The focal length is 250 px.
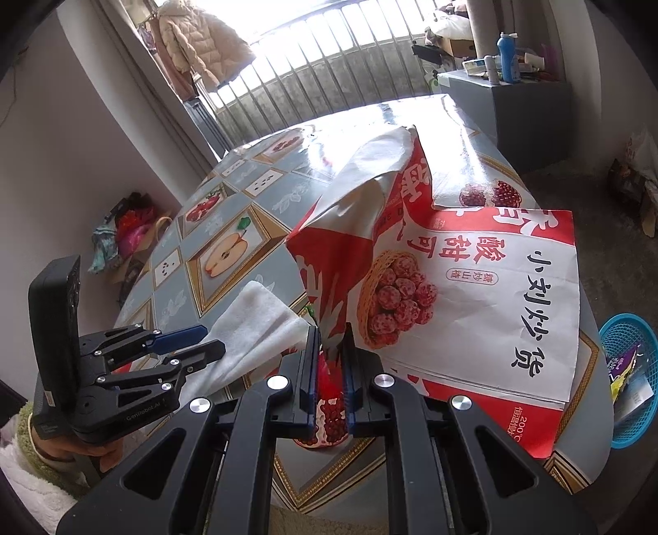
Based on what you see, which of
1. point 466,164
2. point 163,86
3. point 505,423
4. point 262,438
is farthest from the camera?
point 163,86

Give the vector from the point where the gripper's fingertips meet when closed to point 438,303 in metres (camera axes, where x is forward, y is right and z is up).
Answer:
(0.022, 0.071, 0.017)

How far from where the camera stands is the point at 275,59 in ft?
5.144

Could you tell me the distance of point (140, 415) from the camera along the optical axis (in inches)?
4.01

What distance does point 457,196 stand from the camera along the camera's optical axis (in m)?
0.203

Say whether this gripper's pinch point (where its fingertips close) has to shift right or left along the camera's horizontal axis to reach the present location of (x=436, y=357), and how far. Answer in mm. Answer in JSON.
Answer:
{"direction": "right", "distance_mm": 64}

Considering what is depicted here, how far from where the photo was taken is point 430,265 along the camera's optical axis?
0.168m

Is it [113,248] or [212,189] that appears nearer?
[212,189]

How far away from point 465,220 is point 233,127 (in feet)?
8.524

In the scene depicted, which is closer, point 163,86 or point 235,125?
point 163,86

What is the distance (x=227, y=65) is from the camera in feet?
4.259

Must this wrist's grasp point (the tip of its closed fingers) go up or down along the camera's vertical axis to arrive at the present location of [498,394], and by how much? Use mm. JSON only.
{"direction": "down", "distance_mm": 30}

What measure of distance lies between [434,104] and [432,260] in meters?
0.363

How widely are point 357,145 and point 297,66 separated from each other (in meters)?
2.046

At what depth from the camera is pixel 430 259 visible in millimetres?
171

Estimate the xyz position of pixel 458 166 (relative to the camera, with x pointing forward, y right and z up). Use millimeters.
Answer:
(229, 142, 114)

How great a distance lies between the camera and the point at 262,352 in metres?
0.182

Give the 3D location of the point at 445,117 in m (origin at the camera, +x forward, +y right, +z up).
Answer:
(0.309, 0.186, 0.241)

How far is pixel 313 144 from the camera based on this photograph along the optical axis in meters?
0.408

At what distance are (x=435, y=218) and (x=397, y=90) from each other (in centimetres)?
220.9

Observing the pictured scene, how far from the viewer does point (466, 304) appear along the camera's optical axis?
0.467ft

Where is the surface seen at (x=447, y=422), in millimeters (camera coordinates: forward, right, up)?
(61, 37, -46)

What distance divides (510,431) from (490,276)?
10.0 centimetres

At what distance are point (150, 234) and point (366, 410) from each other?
1.297m

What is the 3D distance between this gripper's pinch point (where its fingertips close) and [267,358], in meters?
0.074

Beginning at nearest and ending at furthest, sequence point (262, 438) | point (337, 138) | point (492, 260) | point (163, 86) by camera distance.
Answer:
point (262, 438), point (492, 260), point (337, 138), point (163, 86)

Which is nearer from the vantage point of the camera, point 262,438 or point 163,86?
point 262,438
